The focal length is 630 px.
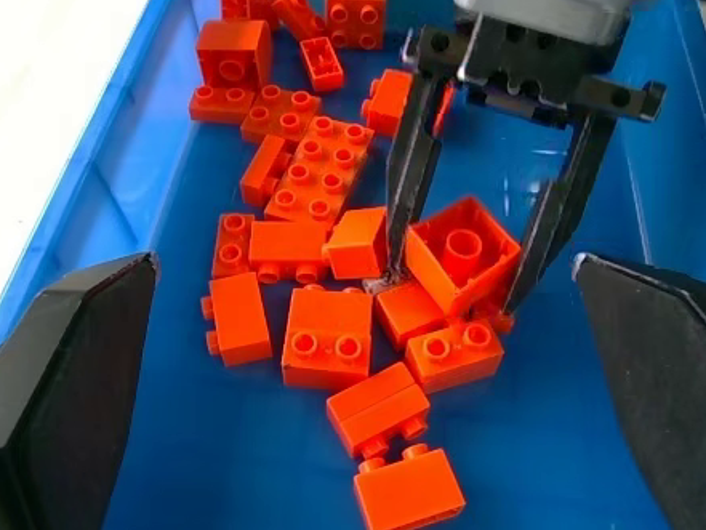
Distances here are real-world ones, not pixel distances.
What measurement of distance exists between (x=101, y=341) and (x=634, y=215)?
23.9 cm

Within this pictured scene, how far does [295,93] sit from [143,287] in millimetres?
212

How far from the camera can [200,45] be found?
0.910 ft

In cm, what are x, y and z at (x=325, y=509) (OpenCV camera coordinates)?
(-0.9, 7.7, 20.0)

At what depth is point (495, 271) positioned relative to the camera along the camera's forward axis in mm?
210

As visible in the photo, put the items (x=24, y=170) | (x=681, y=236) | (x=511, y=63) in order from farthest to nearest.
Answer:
(x=24, y=170) → (x=681, y=236) → (x=511, y=63)

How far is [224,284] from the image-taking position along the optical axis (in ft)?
0.75

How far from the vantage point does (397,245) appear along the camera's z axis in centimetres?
22.2

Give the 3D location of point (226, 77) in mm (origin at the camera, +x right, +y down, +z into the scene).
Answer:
(-59, -86, 286)

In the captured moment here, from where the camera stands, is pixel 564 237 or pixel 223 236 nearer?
pixel 564 237

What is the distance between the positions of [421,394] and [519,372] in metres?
0.04

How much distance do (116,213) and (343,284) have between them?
0.09 meters

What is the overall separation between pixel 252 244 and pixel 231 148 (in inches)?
2.55

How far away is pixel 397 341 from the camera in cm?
22.2

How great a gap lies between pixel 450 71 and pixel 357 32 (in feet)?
0.44

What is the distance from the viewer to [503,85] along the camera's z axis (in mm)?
182

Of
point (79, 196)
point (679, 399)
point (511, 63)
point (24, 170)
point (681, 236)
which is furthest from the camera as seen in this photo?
point (24, 170)

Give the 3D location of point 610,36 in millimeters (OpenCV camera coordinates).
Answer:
(61, -55, 152)

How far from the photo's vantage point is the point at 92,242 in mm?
209

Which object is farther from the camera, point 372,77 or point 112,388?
point 372,77

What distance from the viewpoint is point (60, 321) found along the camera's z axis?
0.07 meters

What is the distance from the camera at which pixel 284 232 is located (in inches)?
9.53

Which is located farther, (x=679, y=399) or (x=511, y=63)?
(x=511, y=63)
